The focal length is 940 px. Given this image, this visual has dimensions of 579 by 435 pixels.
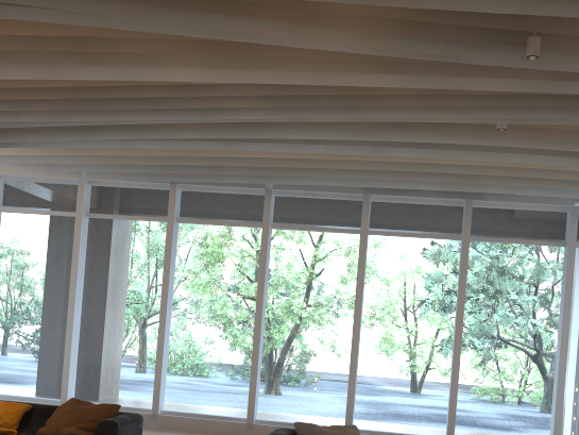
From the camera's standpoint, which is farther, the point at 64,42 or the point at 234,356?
the point at 234,356

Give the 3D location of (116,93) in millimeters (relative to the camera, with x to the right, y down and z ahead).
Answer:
(-1693, -1204, 9318)

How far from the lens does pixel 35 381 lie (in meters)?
13.6

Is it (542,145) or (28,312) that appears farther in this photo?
(28,312)

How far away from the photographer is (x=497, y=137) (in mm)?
9466

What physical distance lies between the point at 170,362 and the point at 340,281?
271 centimetres

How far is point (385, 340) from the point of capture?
13102 millimetres

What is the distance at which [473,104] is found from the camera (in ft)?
27.4

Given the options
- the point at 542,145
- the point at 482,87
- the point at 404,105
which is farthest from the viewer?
the point at 542,145

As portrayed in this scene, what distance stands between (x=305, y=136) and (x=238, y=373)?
186 inches

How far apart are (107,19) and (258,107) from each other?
2633mm

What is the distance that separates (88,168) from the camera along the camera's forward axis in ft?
44.6

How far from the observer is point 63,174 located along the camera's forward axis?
13760 mm

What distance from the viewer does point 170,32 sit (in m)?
6.65

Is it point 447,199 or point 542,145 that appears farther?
point 447,199

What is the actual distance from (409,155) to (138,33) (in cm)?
377

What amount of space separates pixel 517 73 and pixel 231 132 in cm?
351

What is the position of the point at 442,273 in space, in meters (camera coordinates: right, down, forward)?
(2.11, 0.79, 13.13)

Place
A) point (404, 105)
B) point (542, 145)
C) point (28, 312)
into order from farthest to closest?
1. point (28, 312)
2. point (542, 145)
3. point (404, 105)

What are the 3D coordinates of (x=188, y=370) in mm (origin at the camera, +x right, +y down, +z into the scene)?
(-1453, 2198, 13384)

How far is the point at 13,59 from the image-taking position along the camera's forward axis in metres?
8.06

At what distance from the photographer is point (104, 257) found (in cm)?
1375

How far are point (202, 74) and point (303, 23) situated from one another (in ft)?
5.02
